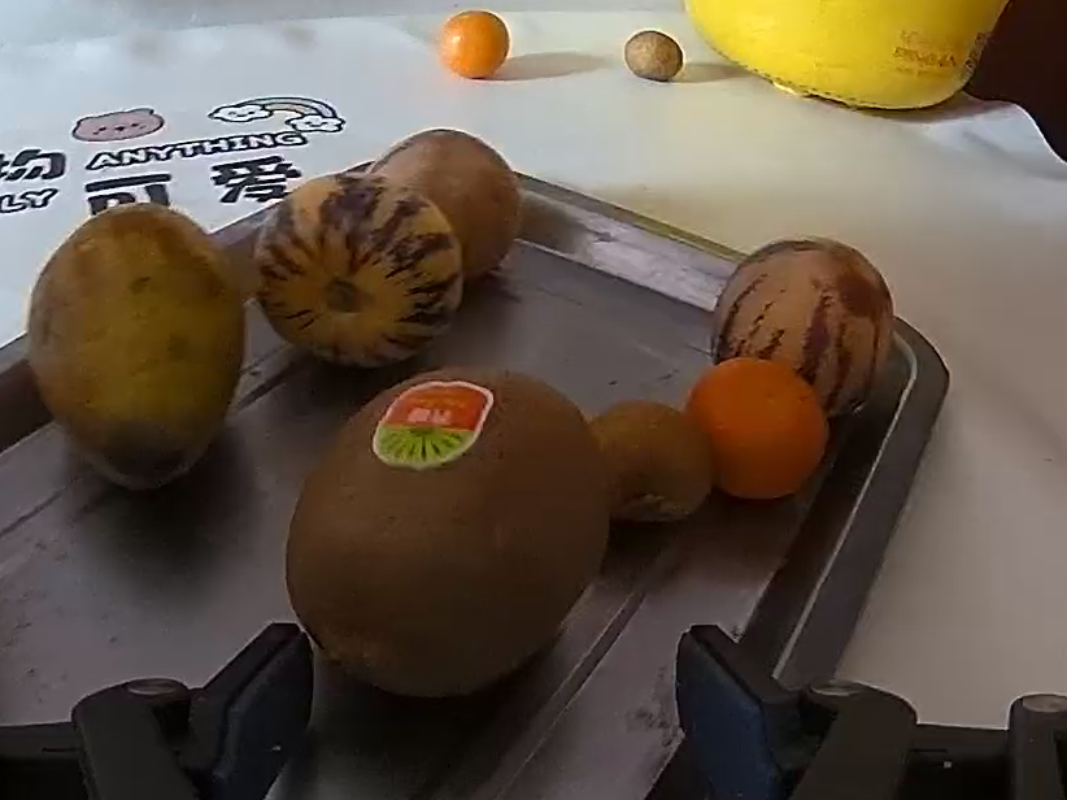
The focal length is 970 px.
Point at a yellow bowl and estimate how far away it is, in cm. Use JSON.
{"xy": [875, 29], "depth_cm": 41.9}
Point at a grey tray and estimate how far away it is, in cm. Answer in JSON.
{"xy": [68, 586], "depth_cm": 18.6}
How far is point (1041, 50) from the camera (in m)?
0.534
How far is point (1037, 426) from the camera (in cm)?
26.4
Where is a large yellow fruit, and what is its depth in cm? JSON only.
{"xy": [133, 305], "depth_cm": 19.2}
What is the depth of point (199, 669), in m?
0.174
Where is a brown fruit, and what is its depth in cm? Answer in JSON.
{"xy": [451, 516], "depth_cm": 13.7}
